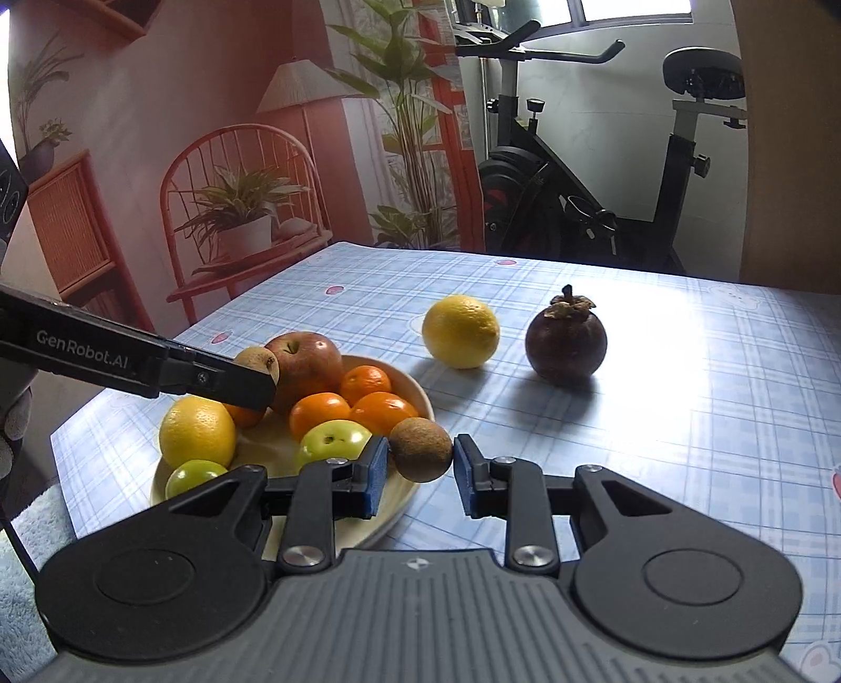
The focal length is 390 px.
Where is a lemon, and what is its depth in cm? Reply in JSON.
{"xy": [460, 328], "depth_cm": 27.5}
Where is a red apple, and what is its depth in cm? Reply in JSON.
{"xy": [308, 356], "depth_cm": 25.3}
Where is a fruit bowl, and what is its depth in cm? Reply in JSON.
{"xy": [267, 444], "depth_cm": 25.8}
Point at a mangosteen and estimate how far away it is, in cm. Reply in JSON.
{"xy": [565, 340], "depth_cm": 23.8}
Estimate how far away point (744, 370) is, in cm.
22.5
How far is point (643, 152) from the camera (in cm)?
96.9
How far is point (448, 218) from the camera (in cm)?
113.8
